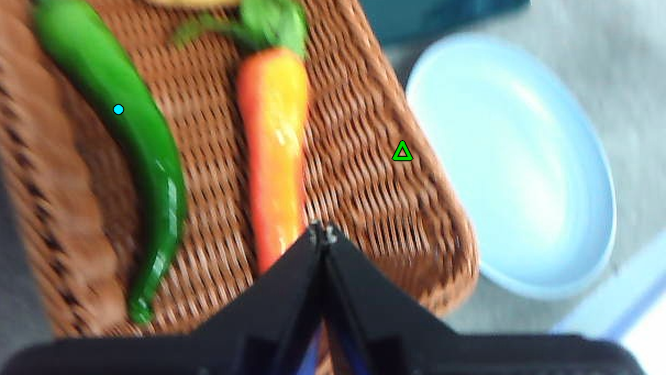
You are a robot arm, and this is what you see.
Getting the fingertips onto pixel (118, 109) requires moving 97 millimeters left, 1 millimeter up and 121 millimeters forward.
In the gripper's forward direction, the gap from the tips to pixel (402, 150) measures 158 millimeters.
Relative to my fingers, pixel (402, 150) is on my right.
